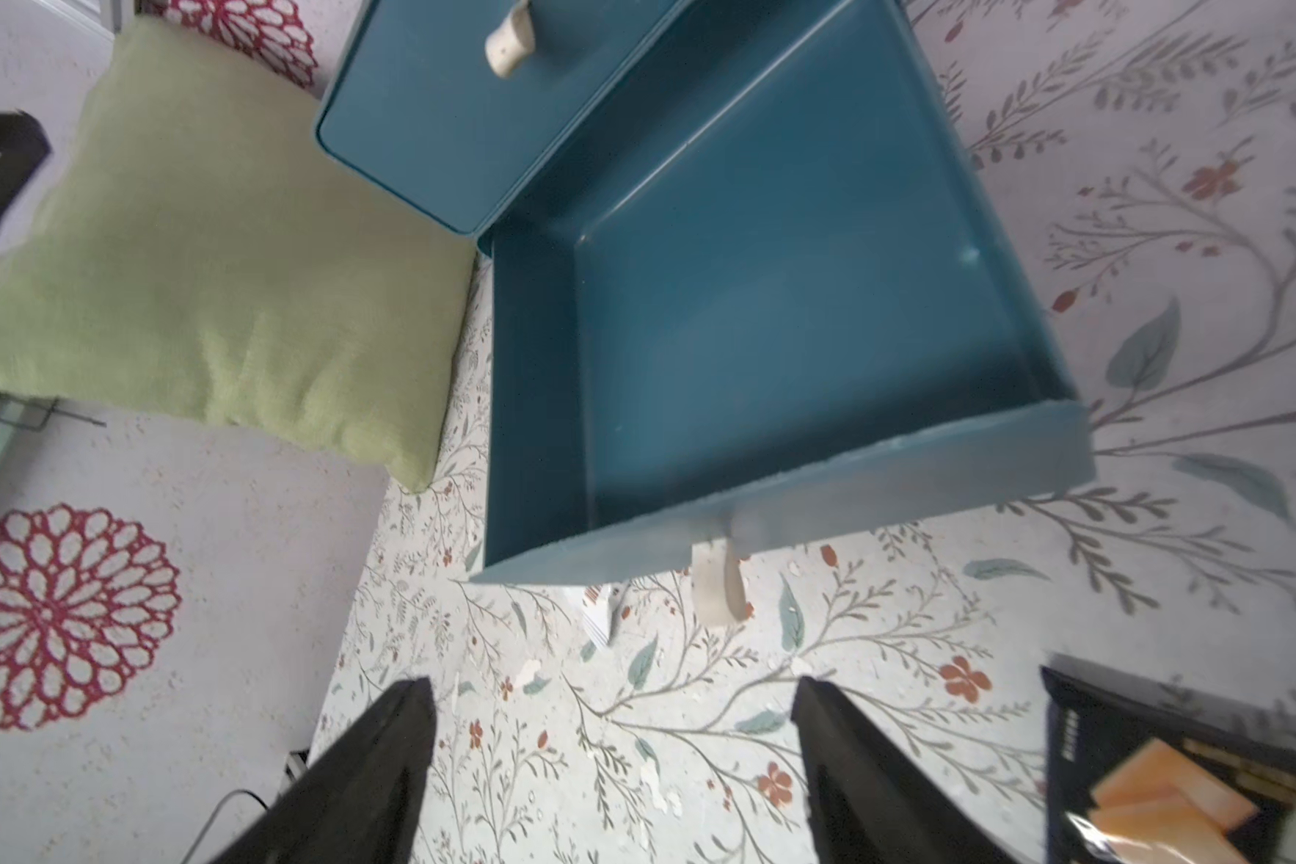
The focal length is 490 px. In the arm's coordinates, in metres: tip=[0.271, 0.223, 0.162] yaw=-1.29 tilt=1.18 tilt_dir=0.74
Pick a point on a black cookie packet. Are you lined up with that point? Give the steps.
Black cookie packet: at (1172, 799)
Where the gripper would land if lowered vertically: (912, 721)
Offset right in the picture ≈ 0.064 m
Offset up in the picture ≈ -0.017 m
Picture right, in the arm's axes = (cos(yaw), sin(yaw)) = (cos(-1.29), sin(-1.29)) = (0.277, -0.961)
Picture up, in the arm's axes = (-sin(yaw), cos(yaw)) = (0.961, 0.277)
Move = offset right * picture right + offset up * picture up = 0.064 * (0.277, -0.961) + (-0.017) * (0.961, 0.277) = (0.001, -0.066) m
Target = tip + move = (0.271, 0.223) + (0.001, -0.066) = (0.272, 0.157) m
Distance to move = sqrt(0.001^2 + (-0.066)^2) = 0.066 m
Lined up (within 0.02 m)? 0.066 >= 0.02, so no
